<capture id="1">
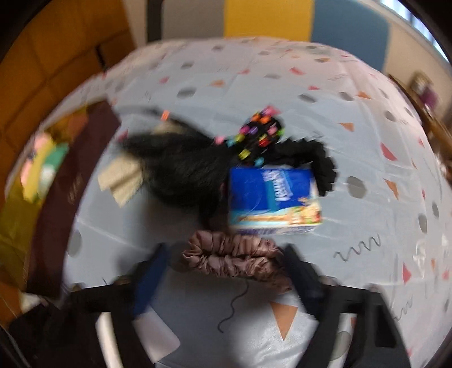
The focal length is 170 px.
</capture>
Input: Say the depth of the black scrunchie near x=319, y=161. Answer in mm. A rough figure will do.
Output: 132mm
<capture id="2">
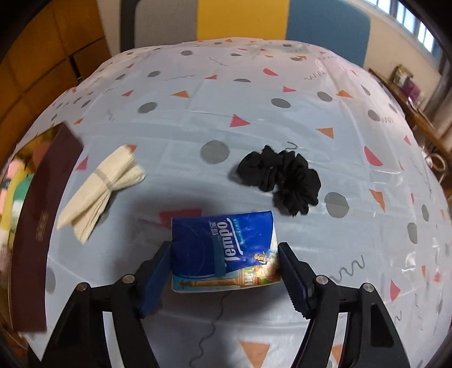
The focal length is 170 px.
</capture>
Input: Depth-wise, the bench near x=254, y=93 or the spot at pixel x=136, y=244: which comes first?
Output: the spot at pixel x=136, y=244
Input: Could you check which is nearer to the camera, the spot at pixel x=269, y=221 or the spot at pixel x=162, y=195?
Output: the spot at pixel x=269, y=221
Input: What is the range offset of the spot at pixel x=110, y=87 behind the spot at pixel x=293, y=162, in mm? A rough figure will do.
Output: 149mm
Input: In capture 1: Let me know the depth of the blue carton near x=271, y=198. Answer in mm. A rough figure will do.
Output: 130mm
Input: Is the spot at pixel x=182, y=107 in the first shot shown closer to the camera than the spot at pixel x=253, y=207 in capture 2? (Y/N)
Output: N
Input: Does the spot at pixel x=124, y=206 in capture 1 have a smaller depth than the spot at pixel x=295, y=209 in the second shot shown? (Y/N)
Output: N
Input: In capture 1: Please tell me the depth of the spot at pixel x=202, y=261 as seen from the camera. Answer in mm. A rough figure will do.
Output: 121mm
